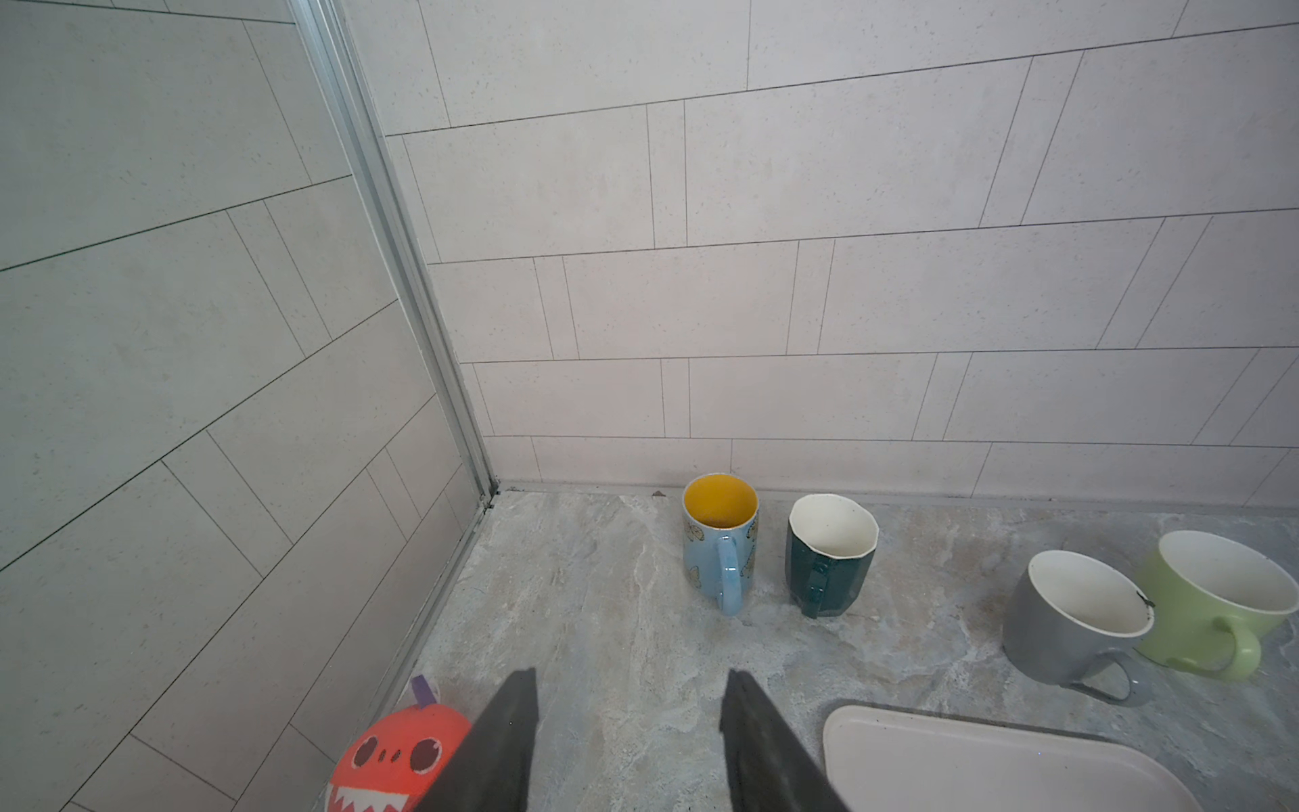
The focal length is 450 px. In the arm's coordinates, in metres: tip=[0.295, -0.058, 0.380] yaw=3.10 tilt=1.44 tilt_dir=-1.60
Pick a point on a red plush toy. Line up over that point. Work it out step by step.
Red plush toy: at (385, 773)
Where the gripper would land: below the image
Offset right in the image ~ -0.204 m
Offset up in the image ~ 0.101 m
Image right, in the arm's axes = (cos(yaw), sin(yaw)) = (cos(3.10), sin(3.10)) = (-0.999, 0.042)
Image up, in the arm's axes = (-sin(yaw), cos(yaw)) = (-0.042, -0.999)
Move = offset right * image right + offset up * image up = -0.204 * (-0.999, 0.042) + 0.101 * (-0.042, -0.999) = (0.200, -0.109) m
New position = tip + move = (0.295, -0.058) + (0.200, -0.109) = (0.495, -0.167) m
Distance to move = sqrt(0.200**2 + (-0.109)**2) = 0.228 m
Lined up already (within 0.02 m)? 0.228 >= 0.02, so no
